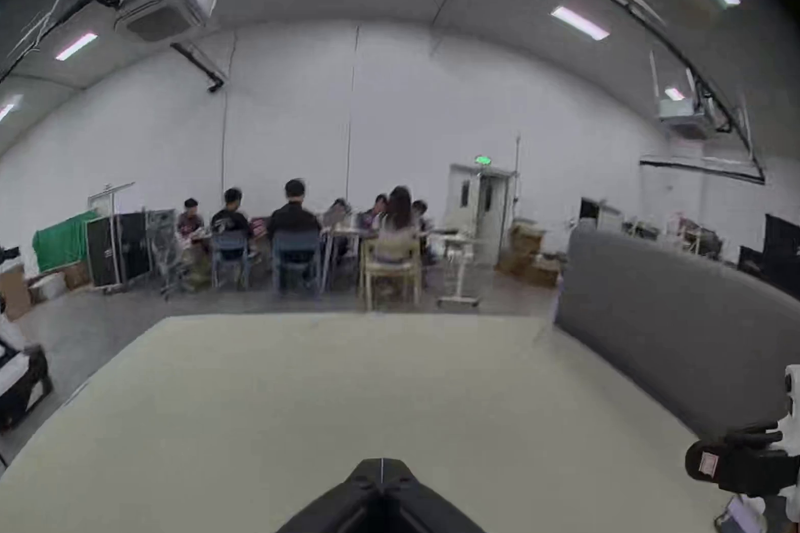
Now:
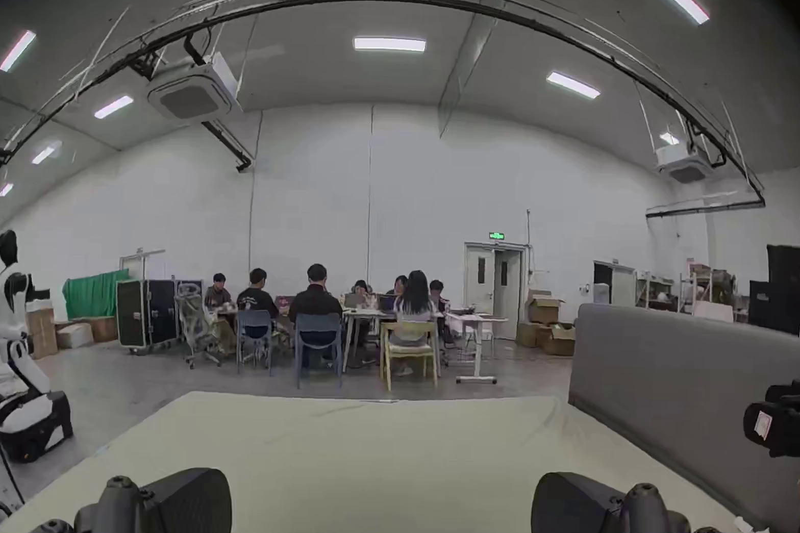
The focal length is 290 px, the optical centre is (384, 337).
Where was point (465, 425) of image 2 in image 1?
[452, 338]
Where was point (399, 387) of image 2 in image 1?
[380, 306]
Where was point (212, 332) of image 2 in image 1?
[186, 259]
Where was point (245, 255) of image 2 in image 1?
[218, 179]
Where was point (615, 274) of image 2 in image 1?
[602, 213]
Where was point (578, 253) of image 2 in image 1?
[566, 187]
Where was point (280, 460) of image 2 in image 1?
[262, 376]
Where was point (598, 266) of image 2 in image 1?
[585, 203]
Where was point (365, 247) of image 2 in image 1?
[344, 166]
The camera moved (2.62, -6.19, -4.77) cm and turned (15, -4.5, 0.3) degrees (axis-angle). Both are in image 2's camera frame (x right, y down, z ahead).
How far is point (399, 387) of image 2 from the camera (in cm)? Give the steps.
In image 1: (380, 306)
Lens distortion: small
With the camera's turn undone = (380, 306) rotated by (-15, 4.5, -0.3) degrees = (403, 382)
Shift in y = 382 - 387 = -5 px, too small to triangulate
Estimated depth ≈ 314.8 cm
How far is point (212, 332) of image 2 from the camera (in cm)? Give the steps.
In image 1: (186, 259)
Lens distortion: too large to triangulate
Estimated depth ≈ 345.3 cm
